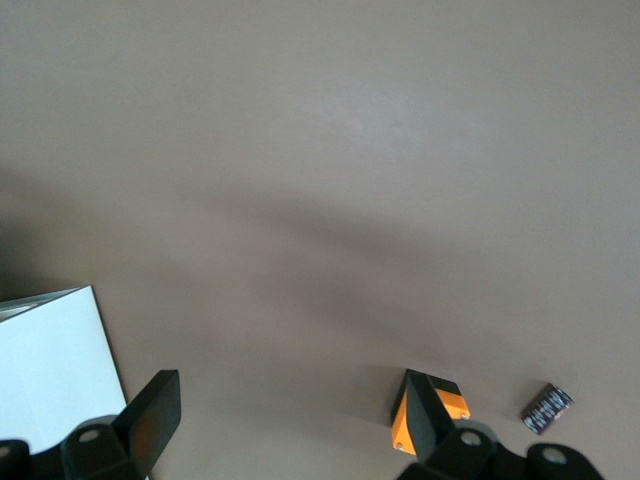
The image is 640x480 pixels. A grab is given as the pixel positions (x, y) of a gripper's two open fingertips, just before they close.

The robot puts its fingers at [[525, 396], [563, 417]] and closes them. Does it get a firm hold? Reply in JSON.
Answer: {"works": true}

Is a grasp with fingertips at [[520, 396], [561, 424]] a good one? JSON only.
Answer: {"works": true}

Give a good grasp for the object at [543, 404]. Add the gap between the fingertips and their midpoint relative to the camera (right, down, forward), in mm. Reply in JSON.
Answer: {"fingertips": [[526, 391], [560, 422]], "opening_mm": 62, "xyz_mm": [288, 215, 498]}

